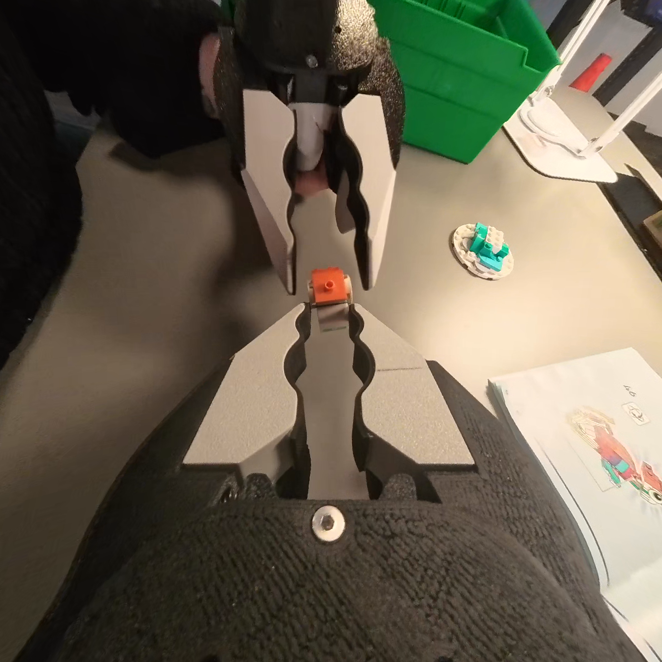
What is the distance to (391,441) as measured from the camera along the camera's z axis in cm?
6.8

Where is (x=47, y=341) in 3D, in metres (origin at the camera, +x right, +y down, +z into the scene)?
(-0.152, 0.006, 0.149)

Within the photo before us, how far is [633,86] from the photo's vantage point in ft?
7.45

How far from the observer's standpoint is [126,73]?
0.21 meters

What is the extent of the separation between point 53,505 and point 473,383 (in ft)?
0.79

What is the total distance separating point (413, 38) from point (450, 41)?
3.1 cm

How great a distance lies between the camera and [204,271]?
0.621 feet

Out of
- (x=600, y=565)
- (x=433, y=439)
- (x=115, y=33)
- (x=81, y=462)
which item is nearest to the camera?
(x=433, y=439)

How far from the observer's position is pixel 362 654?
0.122 ft

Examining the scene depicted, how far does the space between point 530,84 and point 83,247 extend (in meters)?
0.39

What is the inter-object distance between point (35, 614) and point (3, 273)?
144 millimetres

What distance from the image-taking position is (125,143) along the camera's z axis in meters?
0.22

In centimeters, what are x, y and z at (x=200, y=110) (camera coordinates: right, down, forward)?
(-11.0, -18.6, 23.4)

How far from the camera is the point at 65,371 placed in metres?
0.14

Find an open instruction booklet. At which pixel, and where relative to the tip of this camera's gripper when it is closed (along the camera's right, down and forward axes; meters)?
(591,448), offset (0.177, 0.093, 0.035)

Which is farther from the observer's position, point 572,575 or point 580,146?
point 580,146

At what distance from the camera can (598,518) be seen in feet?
0.54

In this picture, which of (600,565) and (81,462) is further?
(600,565)
